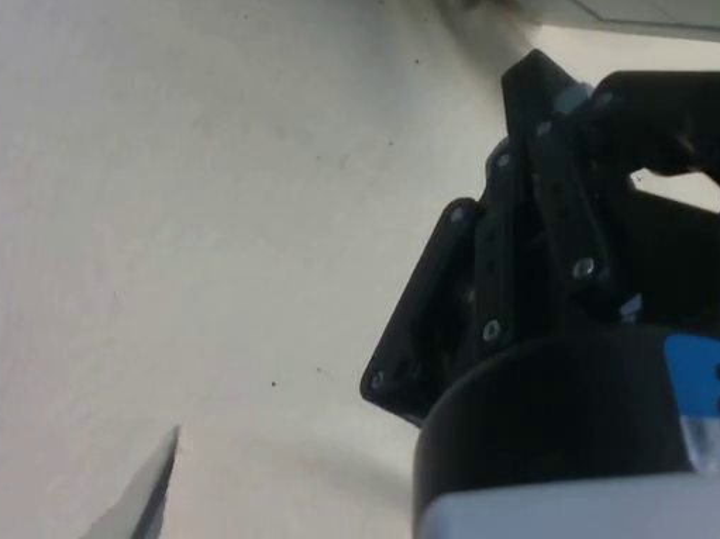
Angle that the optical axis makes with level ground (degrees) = 66
